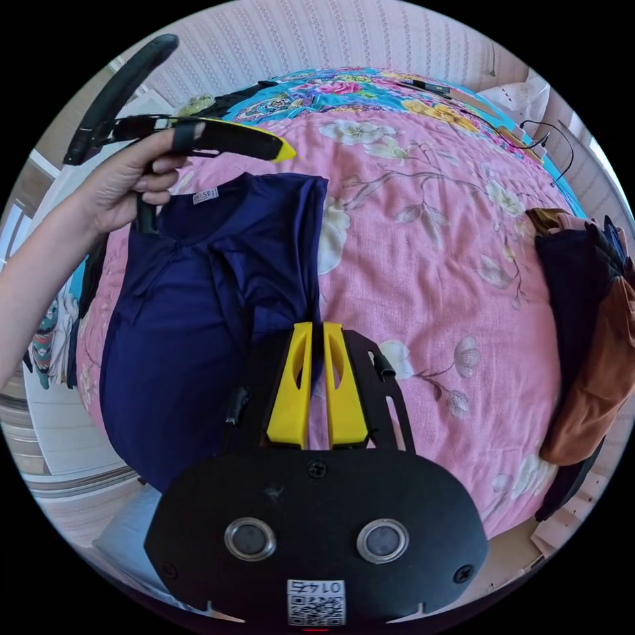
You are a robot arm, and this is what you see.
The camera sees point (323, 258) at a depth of 188 millimetres.
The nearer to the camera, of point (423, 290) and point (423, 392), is point (423, 392).
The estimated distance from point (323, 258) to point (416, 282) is 98 millimetres.
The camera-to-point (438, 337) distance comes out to 154 millimetres.
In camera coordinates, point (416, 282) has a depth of 168 millimetres.
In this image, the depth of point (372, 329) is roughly 165 millimetres.
